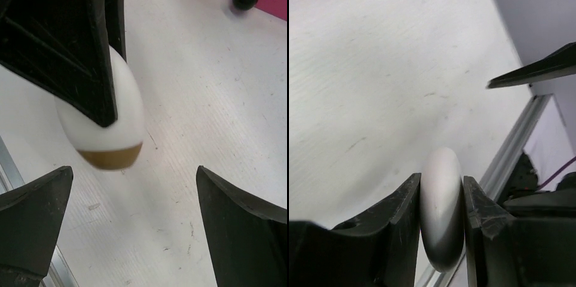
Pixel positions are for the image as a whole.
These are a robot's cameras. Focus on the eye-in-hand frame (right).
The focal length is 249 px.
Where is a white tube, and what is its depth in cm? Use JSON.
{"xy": [440, 213], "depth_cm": 10.4}
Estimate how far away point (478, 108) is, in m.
0.36
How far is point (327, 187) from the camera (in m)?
0.21
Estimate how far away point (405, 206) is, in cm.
9.9
